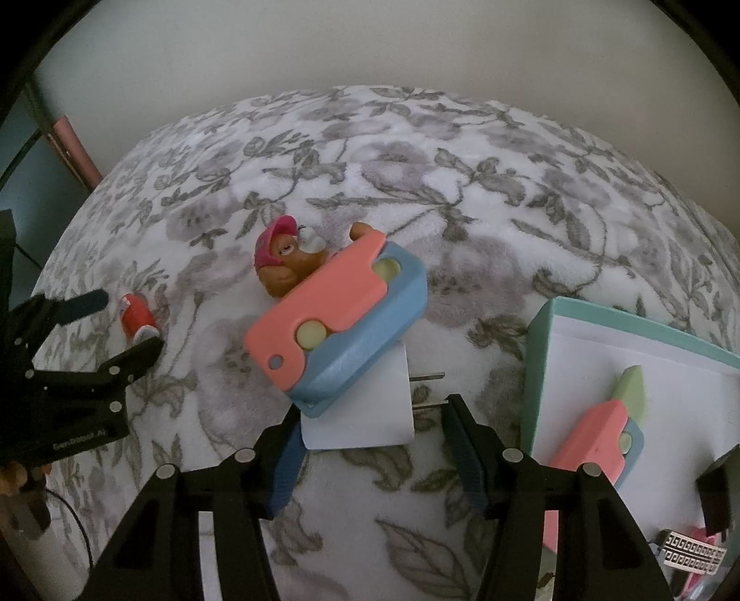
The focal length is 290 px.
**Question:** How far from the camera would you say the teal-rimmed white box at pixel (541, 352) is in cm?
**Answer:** ~10.0 cm

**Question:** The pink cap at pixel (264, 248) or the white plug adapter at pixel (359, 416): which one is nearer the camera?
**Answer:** the white plug adapter

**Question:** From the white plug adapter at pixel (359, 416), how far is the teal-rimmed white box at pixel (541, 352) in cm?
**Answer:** ~7.6 cm

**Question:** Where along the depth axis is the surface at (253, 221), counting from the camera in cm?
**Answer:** ~18.3 cm

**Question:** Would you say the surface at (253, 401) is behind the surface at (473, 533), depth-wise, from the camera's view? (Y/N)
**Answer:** Y

